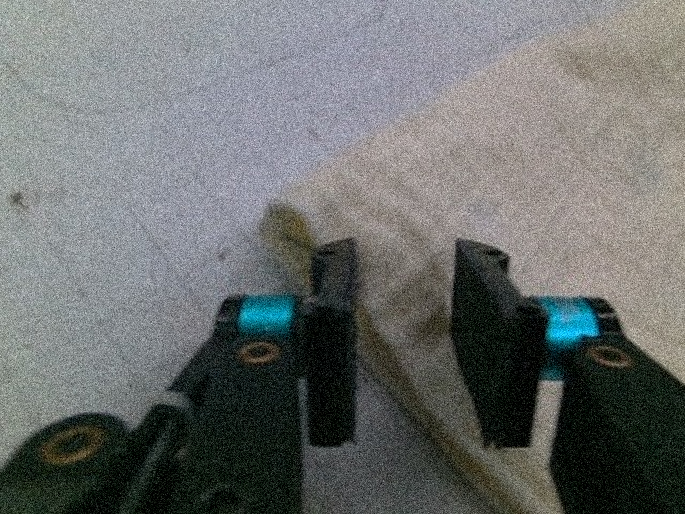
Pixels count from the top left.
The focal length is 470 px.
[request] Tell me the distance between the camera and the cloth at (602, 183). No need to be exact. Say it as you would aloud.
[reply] One hundred fifty-eight millimetres
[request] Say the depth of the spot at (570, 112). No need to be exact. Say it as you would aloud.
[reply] One hundred sixty-nine millimetres
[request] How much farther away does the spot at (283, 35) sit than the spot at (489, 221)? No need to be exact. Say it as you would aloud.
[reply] Forty-six millimetres
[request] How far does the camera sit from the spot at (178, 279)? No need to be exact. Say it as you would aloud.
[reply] One hundred sixteen millimetres
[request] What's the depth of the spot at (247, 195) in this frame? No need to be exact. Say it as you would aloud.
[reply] One hundred thirty-two millimetres
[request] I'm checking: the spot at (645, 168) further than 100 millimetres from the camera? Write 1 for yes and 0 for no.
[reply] 1
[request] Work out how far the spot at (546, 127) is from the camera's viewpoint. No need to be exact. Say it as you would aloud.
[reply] One hundred sixty-two millimetres
